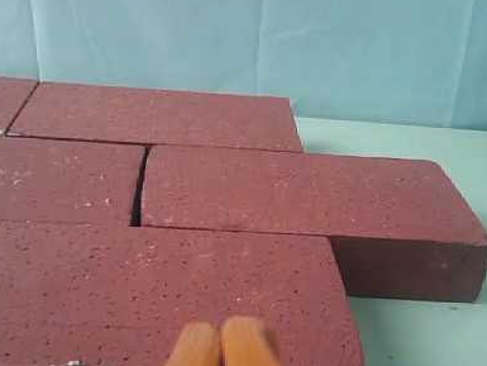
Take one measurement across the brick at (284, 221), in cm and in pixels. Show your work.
Physical span ≈ 22.7 cm
Opposite edges: (142, 214), (486, 233)
Span in pixels = √((486 - 142)² + (233 - 214)²) = 345 px
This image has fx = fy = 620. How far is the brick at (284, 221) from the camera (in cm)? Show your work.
Depth = focal length · physical span / span in pixels = 620 · 22.7 / 345 = 40.8 cm
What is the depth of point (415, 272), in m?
0.41
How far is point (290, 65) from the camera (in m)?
0.67
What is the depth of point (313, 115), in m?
0.70
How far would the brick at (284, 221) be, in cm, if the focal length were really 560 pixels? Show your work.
Depth = focal length · physical span / span in pixels = 560 · 22.7 / 345 = 36.8 cm
